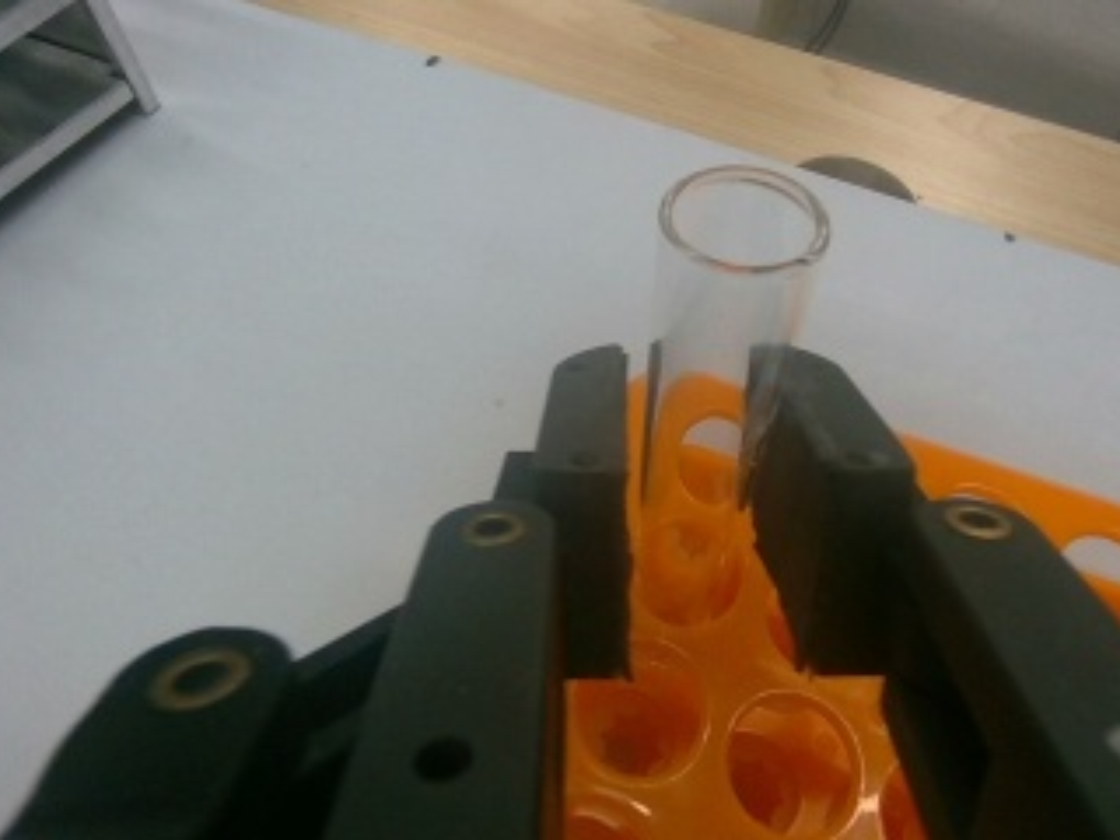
### How long is the test tube at (743, 218) at its longest point?
0.037 m

### the test tube at (743, 218) how wide
0.013 m

### Which one is less deep in the scene, the test tube at (743, 218) or the metal rack at (15, 68)?
the test tube

### In the actual world, the test tube at (743, 218) is how far from the metal rack at (15, 68)?
0.234 m

